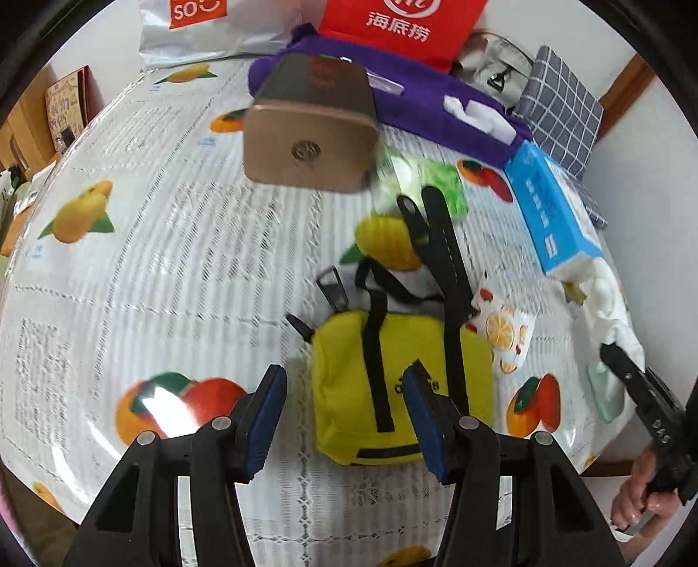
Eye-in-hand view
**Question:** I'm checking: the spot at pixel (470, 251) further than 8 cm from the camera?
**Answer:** Yes

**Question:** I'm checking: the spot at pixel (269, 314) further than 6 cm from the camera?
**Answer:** Yes

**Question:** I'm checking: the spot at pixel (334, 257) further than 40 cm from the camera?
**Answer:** No

